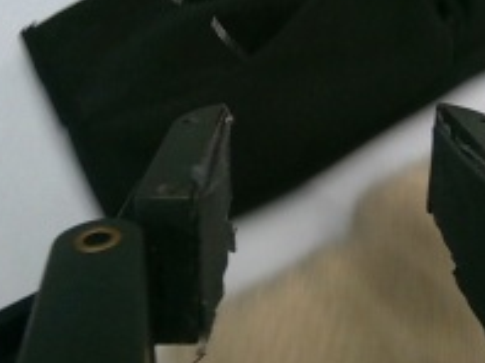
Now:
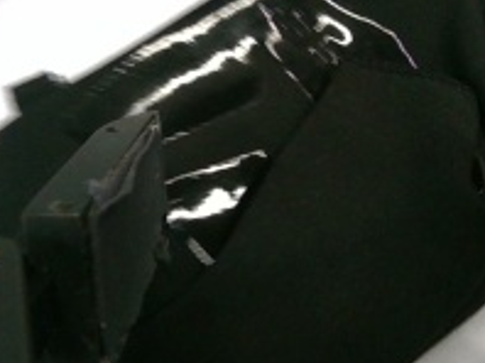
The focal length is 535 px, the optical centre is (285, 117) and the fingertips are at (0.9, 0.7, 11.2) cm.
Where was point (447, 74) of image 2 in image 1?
out of view
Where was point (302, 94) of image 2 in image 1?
out of view
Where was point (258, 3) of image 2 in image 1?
out of view
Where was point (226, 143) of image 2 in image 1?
[269, 1]
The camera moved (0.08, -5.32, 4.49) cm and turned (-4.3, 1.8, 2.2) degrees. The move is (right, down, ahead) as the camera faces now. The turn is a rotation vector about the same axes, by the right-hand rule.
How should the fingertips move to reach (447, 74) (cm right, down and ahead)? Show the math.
In image 1: out of view, so can't triangulate
Depth by eye ≈ 11.8 cm
Right of the camera = (x − centre x) × depth ÷ focal length = (447 − 285) × 11.8 ÷ 535 = 3.6 cm
Down from the camera = (y − centre y) × depth ÷ focal length = (74 − 117) × 11.8 ÷ 535 = -0.9 cm
Offset = (right, down, depth) − fingertips = (3.6, -0.9, 11.8) − (0.9, 0.7, 11.2) = (2.7, -1.6, 0.6) cm
Between the fingers? maybe
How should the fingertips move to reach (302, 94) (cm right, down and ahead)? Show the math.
In image 1: out of view, so can't triangulate
Depth by eye ≈ 11.5 cm
Right of the camera = (x − centre x) × depth ÷ focal length = (302 − 285) × 11.5 ÷ 535 = 0.4 cm
Down from the camera = (y − centre y) × depth ÷ focal length = (94 − 117) × 11.5 ÷ 535 = -0.5 cm
Offset = (right, down, depth) − fingertips = (0.4, -0.5, 11.5) − (0.9, 0.7, 11.2) = (-0.5, -1.2, 0.3) cm
Between the fingers? maybe
